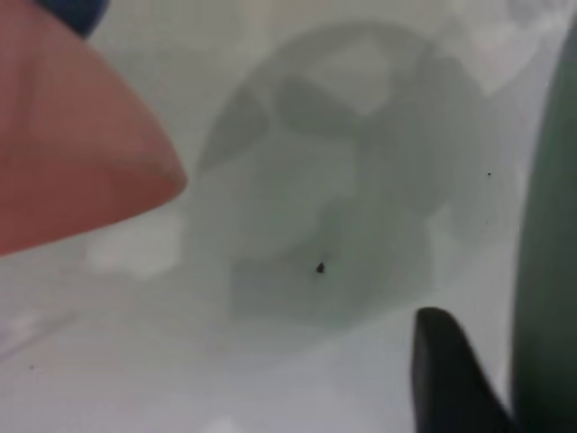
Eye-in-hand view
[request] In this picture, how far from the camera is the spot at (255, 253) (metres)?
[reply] 0.236 metres.
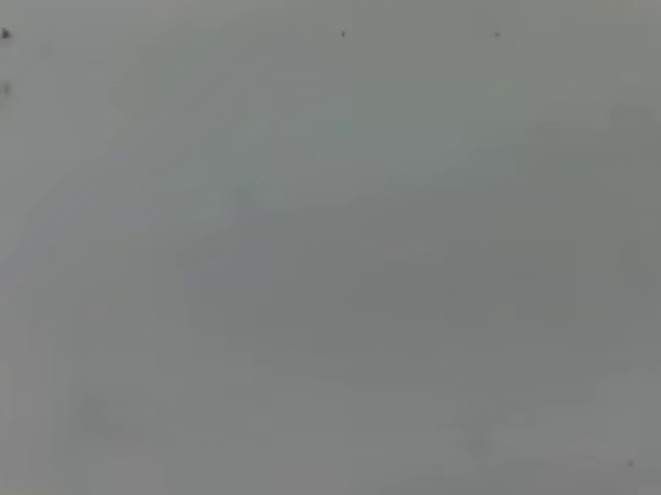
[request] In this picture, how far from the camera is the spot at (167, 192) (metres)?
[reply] 0.485 metres.
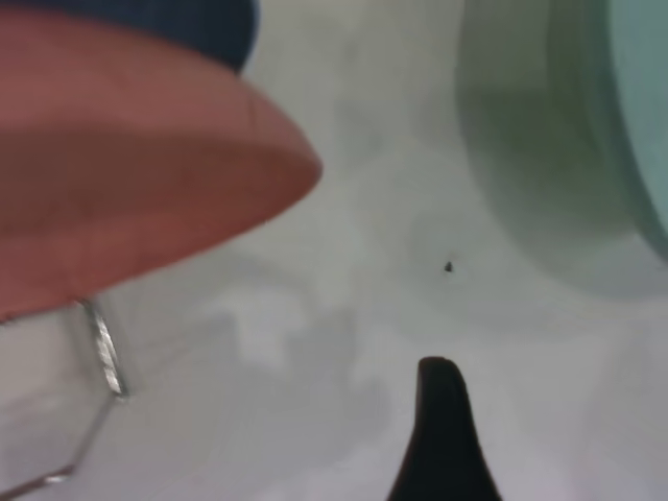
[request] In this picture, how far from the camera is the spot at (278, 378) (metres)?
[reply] 0.266 metres.
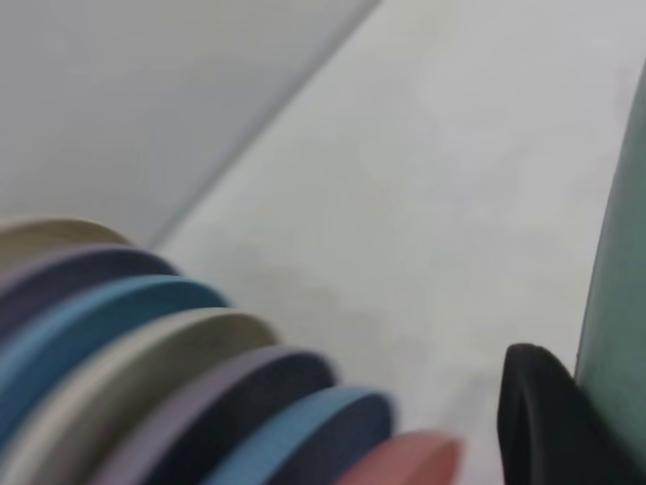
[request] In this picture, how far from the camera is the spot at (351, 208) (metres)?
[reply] 0.506 metres.
